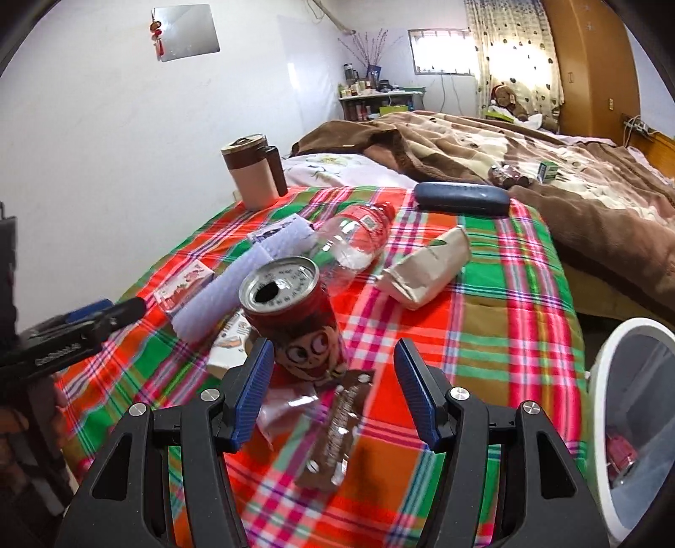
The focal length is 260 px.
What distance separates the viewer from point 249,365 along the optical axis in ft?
0.30

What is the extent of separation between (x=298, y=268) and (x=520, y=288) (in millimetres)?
202

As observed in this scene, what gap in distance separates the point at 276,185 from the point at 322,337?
13.60 inches

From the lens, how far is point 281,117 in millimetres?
1477

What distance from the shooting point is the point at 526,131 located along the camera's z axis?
1031 millimetres

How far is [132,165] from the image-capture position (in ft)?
2.62

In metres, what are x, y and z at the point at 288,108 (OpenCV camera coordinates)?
(-0.292, -1.194, 1.505)

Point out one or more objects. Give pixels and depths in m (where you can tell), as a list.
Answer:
- folded paper bag (426, 269): 0.193 m
- can (295, 314): 0.128 m
- crumpled brown wrapper (333, 426): 0.139 m
- white bin (624, 421)

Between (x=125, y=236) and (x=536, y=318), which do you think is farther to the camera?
(x=125, y=236)

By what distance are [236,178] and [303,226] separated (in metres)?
0.26

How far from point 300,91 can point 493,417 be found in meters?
2.09

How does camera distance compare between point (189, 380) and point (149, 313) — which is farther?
point (149, 313)

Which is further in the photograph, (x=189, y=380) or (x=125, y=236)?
(x=125, y=236)

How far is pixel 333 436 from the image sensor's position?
0.434 ft

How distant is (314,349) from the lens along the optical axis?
142mm

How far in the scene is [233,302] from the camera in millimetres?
216

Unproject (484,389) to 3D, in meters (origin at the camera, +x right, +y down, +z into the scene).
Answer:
(0.103, 0.074, 0.141)

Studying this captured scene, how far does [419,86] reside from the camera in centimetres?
190.6
